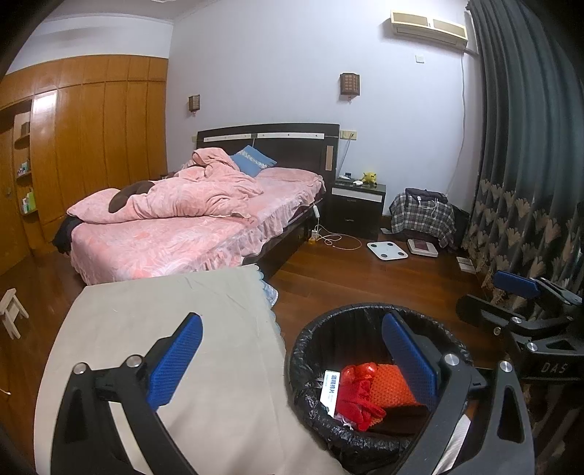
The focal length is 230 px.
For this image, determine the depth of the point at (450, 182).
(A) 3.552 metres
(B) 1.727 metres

B

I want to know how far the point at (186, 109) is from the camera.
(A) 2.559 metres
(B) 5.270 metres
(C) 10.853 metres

A

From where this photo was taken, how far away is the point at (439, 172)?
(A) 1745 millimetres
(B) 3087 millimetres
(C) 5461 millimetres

A

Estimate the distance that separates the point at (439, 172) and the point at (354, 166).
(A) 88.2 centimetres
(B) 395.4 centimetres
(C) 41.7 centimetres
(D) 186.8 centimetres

A

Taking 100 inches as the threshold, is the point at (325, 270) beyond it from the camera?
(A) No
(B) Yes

A

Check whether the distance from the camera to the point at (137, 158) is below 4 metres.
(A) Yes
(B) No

A

